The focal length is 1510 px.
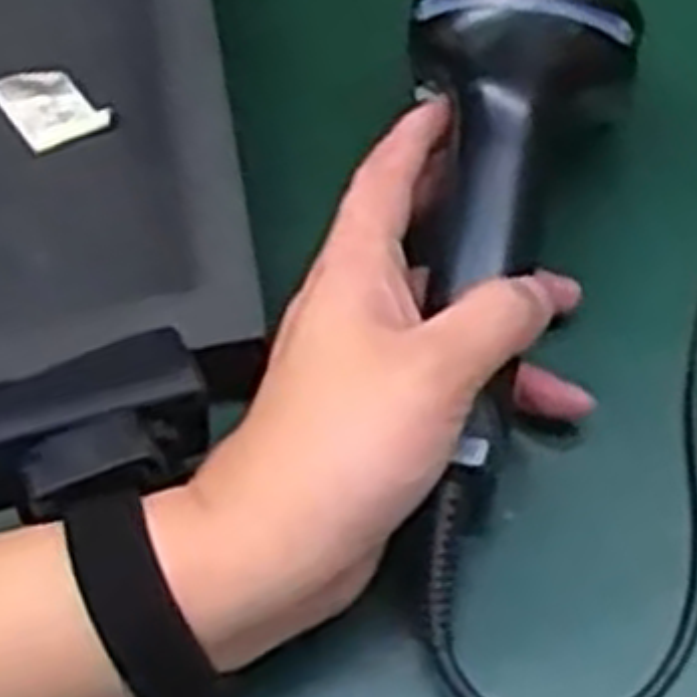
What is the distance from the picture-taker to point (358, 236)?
407 millimetres

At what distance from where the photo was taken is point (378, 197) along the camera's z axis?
1.367 ft

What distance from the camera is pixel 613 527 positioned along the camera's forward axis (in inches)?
17.23

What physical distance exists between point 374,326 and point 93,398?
0.077 metres

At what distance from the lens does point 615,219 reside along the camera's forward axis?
0.480 meters

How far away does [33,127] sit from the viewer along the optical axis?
49.6cm

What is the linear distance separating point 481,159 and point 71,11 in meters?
0.165

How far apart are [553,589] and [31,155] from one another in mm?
217

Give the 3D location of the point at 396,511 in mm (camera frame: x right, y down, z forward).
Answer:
(12, 40, 371)

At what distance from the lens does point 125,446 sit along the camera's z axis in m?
0.374

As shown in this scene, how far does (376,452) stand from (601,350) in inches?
4.65

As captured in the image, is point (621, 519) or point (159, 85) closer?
point (621, 519)

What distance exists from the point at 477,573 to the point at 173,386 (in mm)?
106

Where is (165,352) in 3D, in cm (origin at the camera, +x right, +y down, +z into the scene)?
(-5.0, 0.1, 41.0)

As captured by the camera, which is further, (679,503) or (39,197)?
(39,197)

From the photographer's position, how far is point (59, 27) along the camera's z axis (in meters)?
0.511

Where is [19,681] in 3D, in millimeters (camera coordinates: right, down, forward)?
(-81, 82, 365)

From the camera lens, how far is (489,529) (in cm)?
43.4

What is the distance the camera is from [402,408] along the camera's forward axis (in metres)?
0.367

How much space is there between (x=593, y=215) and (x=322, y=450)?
0.156m
